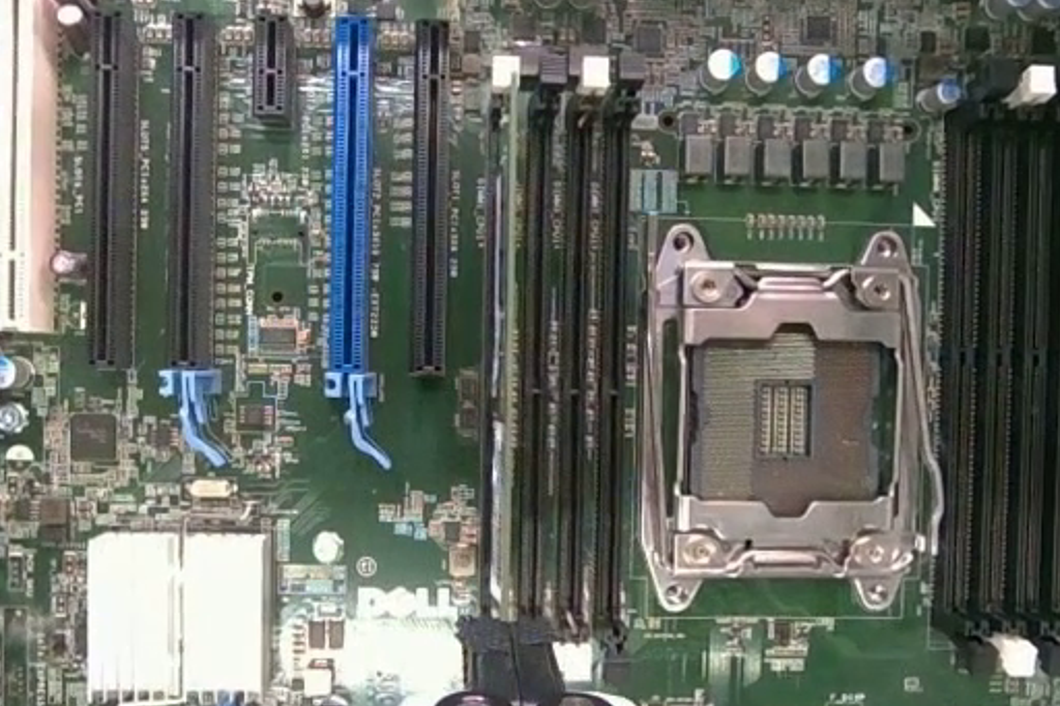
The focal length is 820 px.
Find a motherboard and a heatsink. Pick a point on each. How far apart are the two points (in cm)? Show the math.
Motherboard: pixel (597, 261), depth: about 21.6 cm
Heatsink: pixel (179, 603), depth: about 20.5 cm
Offset across the image: about 13.8 cm
Depth offset = 21.6 - 20.5 = 1.1 cm
Distance = sqrt(offset across the image^2 + depth offset^2) = sqrt(13.8^2 + 1.1^2) = 13.8 cm
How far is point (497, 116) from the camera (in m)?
0.207
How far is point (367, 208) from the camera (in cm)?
21.1
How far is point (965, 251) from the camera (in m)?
0.218
